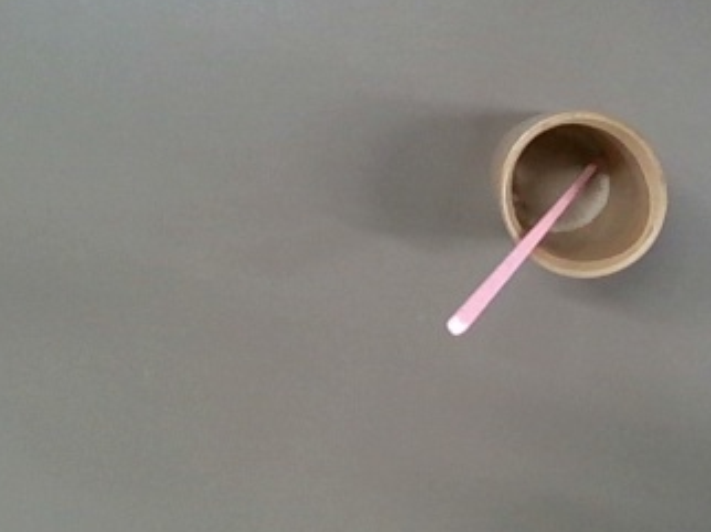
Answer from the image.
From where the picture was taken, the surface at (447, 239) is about 55 cm away.
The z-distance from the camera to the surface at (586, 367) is 55 cm.
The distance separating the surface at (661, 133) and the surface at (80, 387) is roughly 42 cm.
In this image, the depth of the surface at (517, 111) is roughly 53 cm.
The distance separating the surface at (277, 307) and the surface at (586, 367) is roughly 21 cm.
